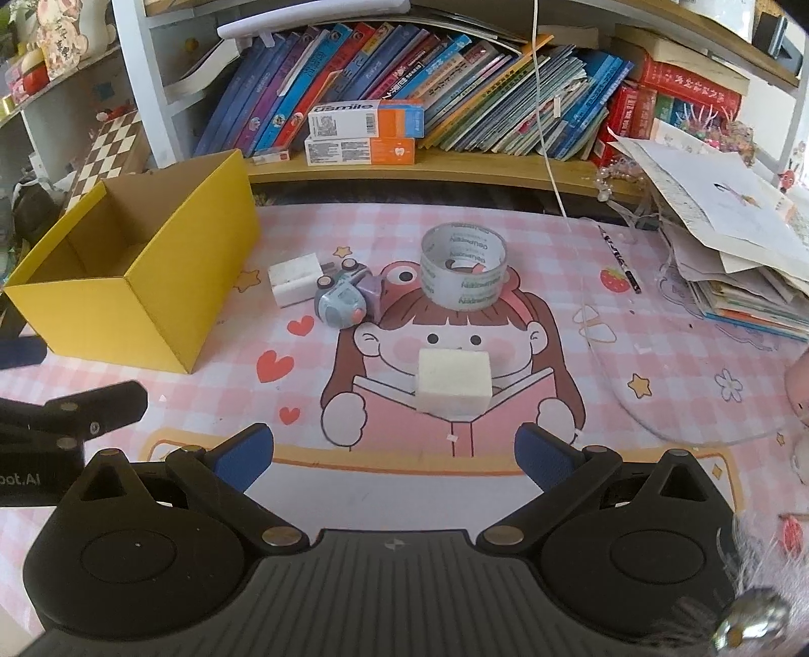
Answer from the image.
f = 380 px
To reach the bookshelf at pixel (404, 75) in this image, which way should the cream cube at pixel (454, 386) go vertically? up
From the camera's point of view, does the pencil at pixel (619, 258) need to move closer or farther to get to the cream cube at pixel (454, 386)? closer
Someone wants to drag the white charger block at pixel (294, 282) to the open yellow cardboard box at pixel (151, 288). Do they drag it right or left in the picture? left
